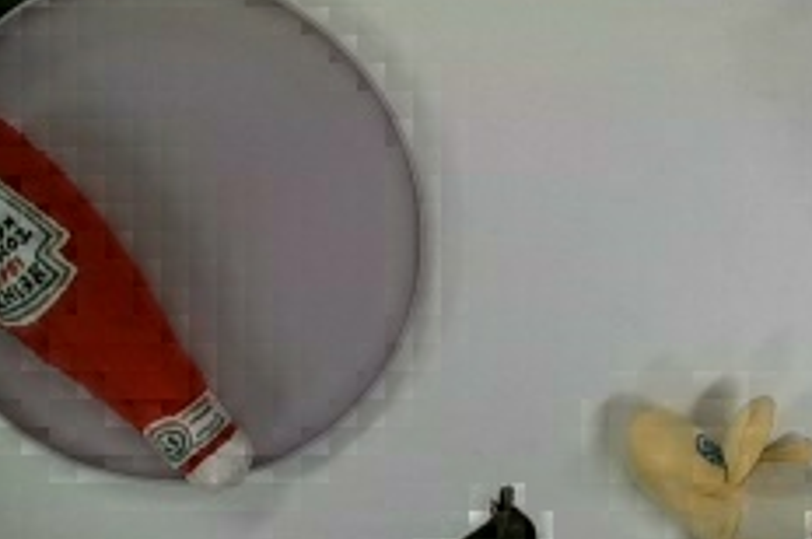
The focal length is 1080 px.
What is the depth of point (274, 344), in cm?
52.1
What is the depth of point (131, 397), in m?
0.469
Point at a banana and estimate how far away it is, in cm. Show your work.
Pixel: (719, 477)
Opposite edges: (674, 524), (791, 435)
Size in the image = √((791 - 674)² + (524 - 435)²) = 147 px
Physical size ≈ 7.3 cm
Depth = focal length · physical size / size in the image = 1080 · 7.3 / 147 = 53.6 cm
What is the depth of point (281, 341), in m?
0.521
